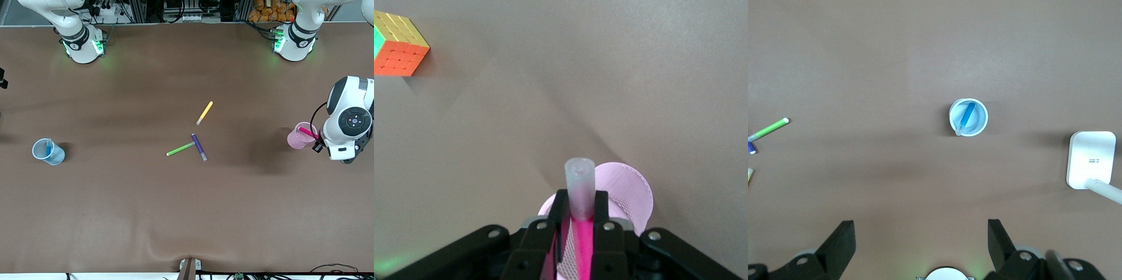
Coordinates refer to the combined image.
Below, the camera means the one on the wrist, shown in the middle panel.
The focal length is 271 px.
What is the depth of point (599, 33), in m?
0.289
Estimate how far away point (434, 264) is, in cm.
9.2
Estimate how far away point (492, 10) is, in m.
0.331
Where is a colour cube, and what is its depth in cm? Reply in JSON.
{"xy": [398, 44], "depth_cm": 33.3}
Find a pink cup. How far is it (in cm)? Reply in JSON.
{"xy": [628, 190], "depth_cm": 24.7}
